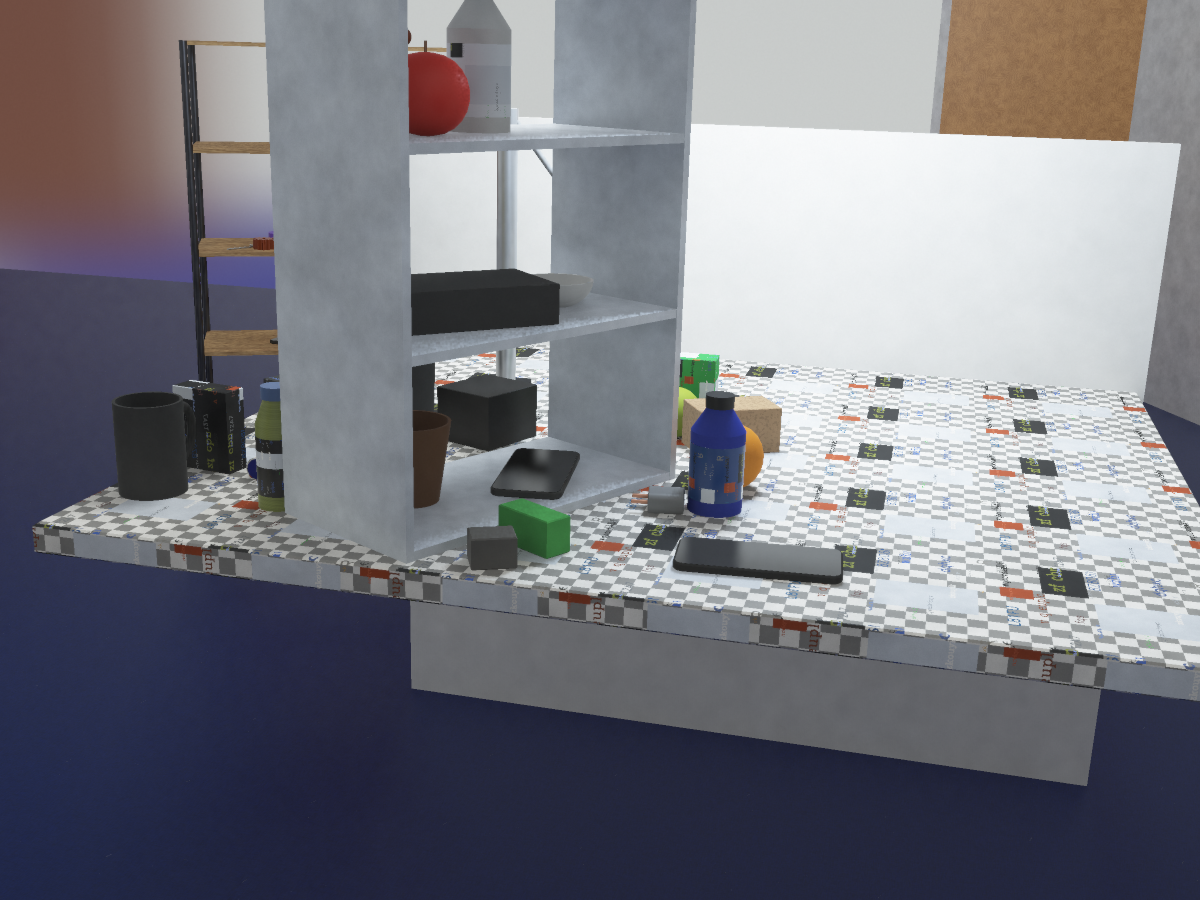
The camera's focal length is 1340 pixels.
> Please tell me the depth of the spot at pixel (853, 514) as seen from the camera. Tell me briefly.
Roughly 141 cm from the viewpoint.
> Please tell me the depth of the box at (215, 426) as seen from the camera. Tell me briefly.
Roughly 147 cm from the viewpoint.
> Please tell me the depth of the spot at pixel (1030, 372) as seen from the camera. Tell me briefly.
Roughly 201 cm from the viewpoint.
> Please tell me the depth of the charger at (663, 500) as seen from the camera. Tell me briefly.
Roughly 138 cm from the viewpoint.
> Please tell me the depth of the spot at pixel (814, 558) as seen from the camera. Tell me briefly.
Roughly 126 cm from the viewpoint.
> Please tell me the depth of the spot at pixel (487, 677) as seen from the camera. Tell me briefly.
Roughly 238 cm from the viewpoint.
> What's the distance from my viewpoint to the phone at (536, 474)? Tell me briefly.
Looks like 145 cm.
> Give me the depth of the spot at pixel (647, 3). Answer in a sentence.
It's roughly 140 cm from the lens.
